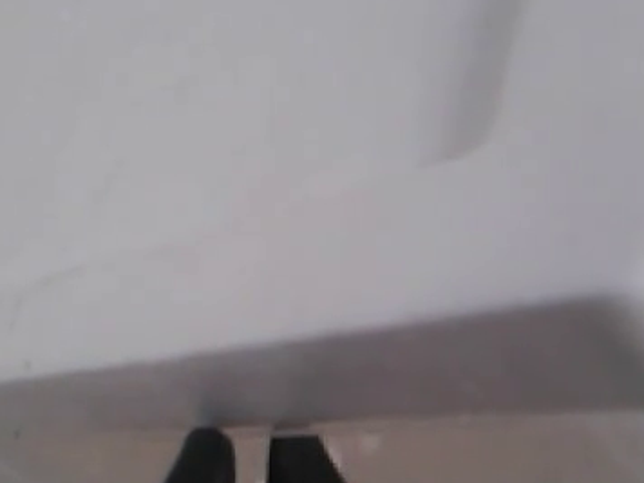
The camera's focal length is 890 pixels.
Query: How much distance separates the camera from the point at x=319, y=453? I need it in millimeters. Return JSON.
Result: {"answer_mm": 107}
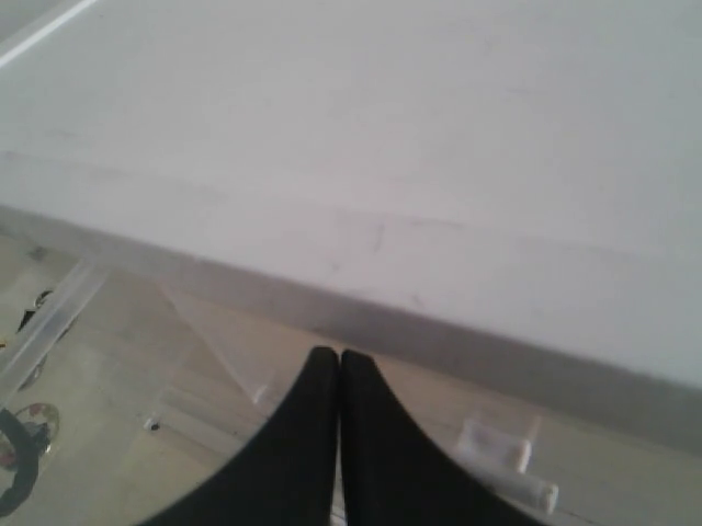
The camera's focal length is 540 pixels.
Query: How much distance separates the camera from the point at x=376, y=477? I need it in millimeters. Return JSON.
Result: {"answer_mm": 70}
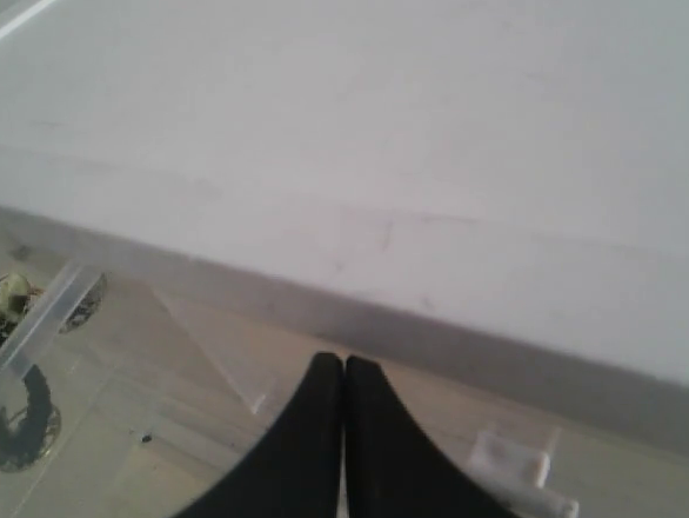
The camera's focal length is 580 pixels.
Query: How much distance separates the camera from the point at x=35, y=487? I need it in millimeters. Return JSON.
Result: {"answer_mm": 381}
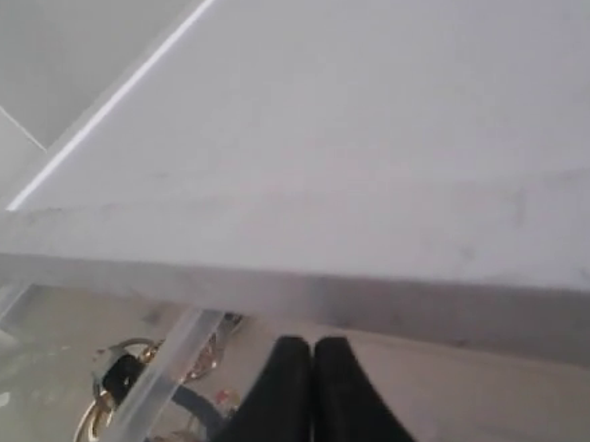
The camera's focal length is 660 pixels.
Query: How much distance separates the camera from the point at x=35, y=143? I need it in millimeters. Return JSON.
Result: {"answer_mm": 897}
